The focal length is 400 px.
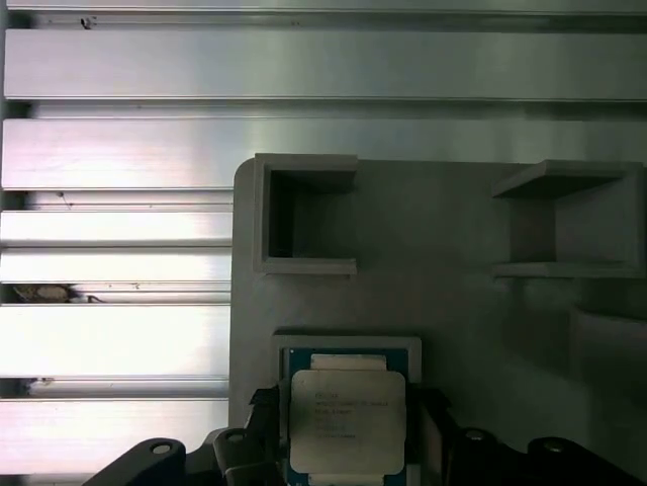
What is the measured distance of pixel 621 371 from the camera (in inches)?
5.54

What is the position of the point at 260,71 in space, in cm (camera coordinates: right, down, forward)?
(-2.7, -7.7, 17.3)

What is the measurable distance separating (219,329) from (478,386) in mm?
110

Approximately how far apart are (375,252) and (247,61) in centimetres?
10.0

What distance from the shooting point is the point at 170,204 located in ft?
0.565

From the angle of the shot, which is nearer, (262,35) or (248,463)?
(248,463)

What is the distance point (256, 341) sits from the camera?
0.162 meters

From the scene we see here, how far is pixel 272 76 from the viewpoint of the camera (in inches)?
6.82

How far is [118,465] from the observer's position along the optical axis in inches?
3.62

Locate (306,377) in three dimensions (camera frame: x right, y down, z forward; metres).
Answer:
(-0.006, 0.046, 0.142)

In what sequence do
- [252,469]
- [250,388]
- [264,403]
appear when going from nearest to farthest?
[252,469], [264,403], [250,388]

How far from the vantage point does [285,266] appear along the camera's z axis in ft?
0.413

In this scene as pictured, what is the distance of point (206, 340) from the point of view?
168 mm

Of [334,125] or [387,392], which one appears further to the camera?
[334,125]

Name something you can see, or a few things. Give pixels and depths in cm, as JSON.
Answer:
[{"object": "cpu", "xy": [348, 419], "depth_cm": 14.1}]

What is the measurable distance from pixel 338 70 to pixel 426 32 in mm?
43

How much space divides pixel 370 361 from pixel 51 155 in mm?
160

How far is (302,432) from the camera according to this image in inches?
5.54
